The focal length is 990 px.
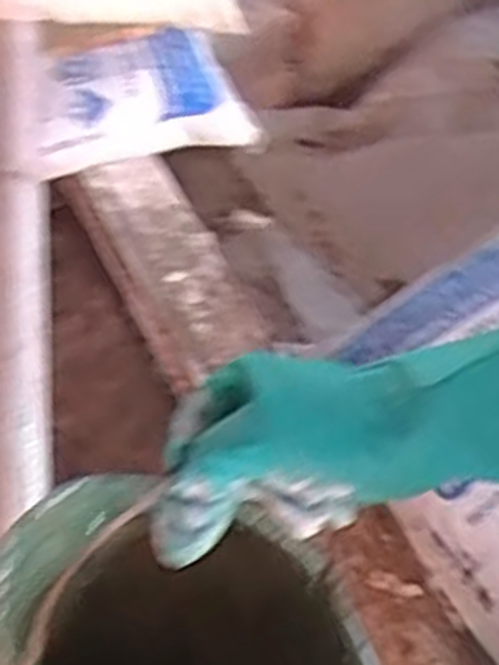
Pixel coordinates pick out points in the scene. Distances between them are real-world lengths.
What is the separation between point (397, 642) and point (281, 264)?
728mm

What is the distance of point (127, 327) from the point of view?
1620 mm

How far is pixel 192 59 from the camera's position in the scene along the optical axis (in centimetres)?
144.4

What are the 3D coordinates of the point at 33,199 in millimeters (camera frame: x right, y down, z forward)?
(-228, -140, 1022)

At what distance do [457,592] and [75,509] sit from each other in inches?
25.31

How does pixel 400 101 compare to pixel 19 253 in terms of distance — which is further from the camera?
pixel 400 101

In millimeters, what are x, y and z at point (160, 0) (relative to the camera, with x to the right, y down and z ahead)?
(-113, -427, 1234)

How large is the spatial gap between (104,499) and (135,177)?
0.864 meters

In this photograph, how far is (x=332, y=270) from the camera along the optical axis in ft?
5.747

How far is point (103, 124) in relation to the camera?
1389mm

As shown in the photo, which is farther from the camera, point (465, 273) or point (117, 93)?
point (117, 93)

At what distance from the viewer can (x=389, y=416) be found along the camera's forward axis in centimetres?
45.5

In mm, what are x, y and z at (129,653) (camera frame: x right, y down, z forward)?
(-84, 218, 706)

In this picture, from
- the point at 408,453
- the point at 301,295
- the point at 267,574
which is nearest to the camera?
the point at 408,453

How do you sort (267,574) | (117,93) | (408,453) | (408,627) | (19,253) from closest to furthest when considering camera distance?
(408,453)
(267,574)
(19,253)
(408,627)
(117,93)

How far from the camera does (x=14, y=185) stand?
1020 millimetres

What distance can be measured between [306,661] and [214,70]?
0.958m

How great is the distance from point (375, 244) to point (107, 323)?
50.0 cm

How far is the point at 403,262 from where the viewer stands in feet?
5.794

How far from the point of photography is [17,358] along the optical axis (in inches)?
36.73

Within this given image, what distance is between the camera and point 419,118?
1.808 metres

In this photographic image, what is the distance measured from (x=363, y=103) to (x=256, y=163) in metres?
0.229
